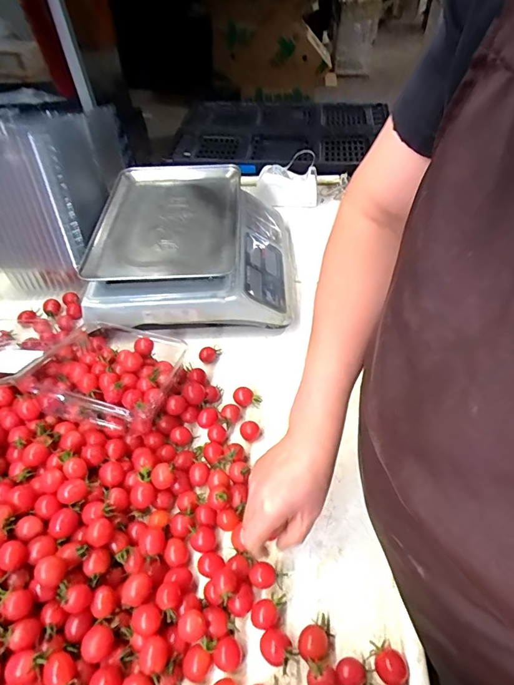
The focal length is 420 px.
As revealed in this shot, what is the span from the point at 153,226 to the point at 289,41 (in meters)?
2.341

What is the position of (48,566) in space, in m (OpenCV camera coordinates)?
(-0.207, 0.222, 0.415)

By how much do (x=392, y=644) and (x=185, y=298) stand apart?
1.624 feet

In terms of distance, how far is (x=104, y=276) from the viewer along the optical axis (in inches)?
24.17

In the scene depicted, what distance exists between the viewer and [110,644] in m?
0.406

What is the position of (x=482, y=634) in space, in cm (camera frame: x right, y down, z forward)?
(16.0, 20.7, 29.5)

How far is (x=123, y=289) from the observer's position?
64.5cm

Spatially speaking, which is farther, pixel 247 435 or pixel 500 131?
pixel 247 435

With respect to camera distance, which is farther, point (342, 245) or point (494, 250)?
point (342, 245)

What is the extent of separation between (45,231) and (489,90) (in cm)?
91.4

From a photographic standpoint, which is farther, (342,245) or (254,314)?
(254,314)

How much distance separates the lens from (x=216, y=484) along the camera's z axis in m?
0.515

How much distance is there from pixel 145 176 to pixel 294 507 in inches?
26.36

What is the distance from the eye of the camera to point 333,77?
2489mm

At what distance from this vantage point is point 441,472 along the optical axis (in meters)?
0.220

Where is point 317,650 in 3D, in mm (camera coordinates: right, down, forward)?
(59, 300, 406)

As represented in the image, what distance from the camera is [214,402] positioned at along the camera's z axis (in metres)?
0.615

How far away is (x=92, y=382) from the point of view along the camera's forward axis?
575mm

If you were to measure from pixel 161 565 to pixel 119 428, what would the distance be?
0.177 metres

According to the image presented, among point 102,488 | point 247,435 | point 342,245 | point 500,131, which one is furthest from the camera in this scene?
point 247,435

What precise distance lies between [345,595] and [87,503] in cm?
30.7

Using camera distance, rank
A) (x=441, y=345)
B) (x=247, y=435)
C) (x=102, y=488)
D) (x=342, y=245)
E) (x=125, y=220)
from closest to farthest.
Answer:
1. (x=441, y=345)
2. (x=342, y=245)
3. (x=102, y=488)
4. (x=247, y=435)
5. (x=125, y=220)

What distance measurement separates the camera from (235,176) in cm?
78.8
